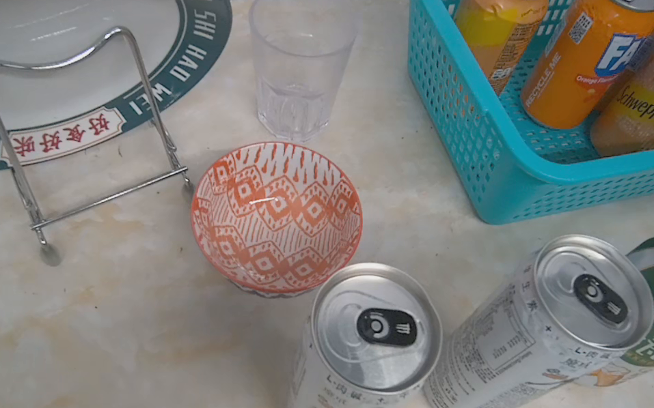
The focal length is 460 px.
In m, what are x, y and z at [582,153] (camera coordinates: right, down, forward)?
(0.241, -0.041, 0.471)

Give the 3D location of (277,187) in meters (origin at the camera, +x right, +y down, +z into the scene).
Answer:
(-0.039, -0.009, 0.354)

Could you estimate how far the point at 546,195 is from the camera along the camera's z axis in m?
0.347

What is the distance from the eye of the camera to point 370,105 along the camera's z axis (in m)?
0.462

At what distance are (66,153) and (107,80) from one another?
7.1 cm

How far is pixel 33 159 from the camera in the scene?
0.316 meters

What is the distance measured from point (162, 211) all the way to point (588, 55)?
36.2 centimetres

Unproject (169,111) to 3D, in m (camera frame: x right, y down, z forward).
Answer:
(-0.141, -0.074, 0.413)

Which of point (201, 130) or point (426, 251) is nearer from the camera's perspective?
point (426, 251)

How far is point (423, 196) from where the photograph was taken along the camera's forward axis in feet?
1.343

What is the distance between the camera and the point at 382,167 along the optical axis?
1.379 ft

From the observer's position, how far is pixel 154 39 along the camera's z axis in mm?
285

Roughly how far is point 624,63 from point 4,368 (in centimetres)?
50.9

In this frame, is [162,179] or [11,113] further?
[162,179]

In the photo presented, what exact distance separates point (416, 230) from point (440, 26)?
0.142 m

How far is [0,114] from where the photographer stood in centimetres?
26.7

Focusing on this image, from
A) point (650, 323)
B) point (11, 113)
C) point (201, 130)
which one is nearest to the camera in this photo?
point (650, 323)

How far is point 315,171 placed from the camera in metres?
0.345

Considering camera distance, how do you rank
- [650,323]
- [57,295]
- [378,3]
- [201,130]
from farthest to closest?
[378,3], [201,130], [57,295], [650,323]

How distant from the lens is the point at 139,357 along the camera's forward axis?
28.9 cm

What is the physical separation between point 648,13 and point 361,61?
23.0cm

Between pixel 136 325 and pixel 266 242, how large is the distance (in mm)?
110
